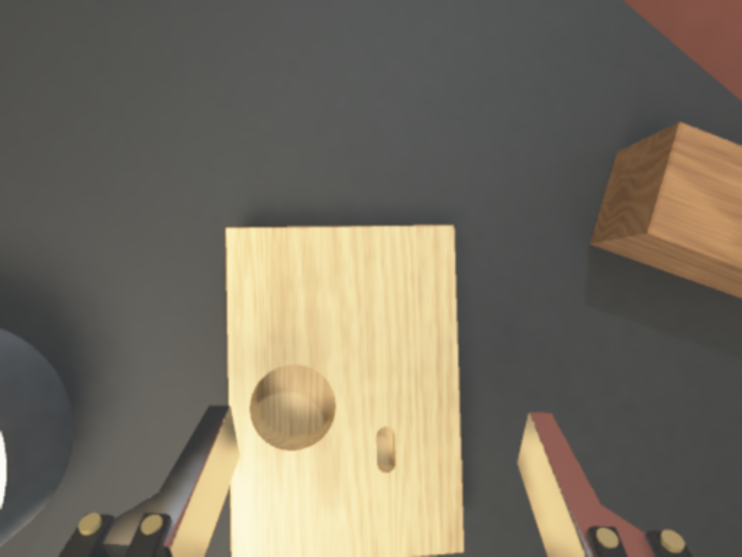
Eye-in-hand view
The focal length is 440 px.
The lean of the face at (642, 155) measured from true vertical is 0 deg.
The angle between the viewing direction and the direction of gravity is 6 deg.
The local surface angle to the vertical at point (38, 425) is 2 deg.
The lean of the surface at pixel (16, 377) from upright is 2 deg.
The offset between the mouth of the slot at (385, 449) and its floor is 0.8 cm.
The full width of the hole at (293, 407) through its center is 3.7 cm.
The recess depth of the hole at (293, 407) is 2.0 cm.
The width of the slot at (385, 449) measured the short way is 0.8 cm.
